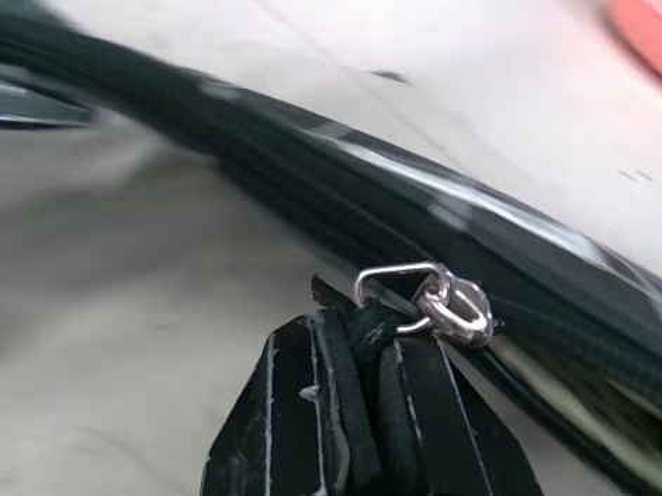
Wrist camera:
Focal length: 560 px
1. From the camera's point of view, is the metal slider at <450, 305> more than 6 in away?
no
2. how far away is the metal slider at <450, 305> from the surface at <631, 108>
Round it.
9 in
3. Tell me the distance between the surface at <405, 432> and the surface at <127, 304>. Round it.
4 in
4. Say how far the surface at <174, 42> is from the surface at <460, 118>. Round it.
5 in
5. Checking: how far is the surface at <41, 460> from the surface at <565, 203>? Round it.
7 in
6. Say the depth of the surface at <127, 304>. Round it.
6 in
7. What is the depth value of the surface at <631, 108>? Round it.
11 in
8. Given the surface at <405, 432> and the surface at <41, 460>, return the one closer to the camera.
the surface at <405, 432>
